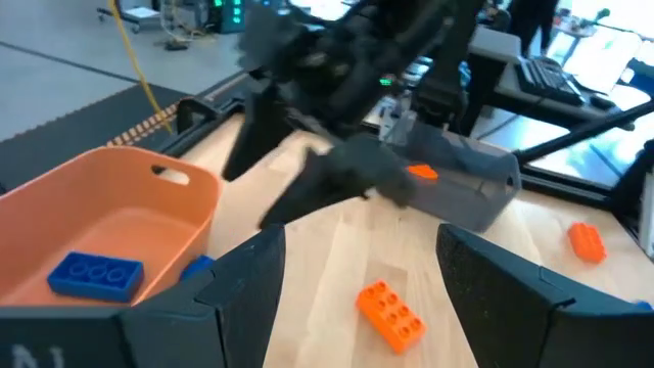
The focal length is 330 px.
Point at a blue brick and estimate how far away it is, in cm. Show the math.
Position in the image: (92, 276)
Opposite edges: (92, 298), (98, 256)
Apparent span = √((98 − 92)² + (298 − 256)²) = 42 px
Real span ≈ 3.7 cm
Distance = focal length × real span / apparent span = 330 × 3.7 / 42 = 29.1 cm
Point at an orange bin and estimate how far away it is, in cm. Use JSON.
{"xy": [105, 209], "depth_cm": 35.8}
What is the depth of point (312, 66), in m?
0.194
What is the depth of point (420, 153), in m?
0.607
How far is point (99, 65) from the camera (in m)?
2.827
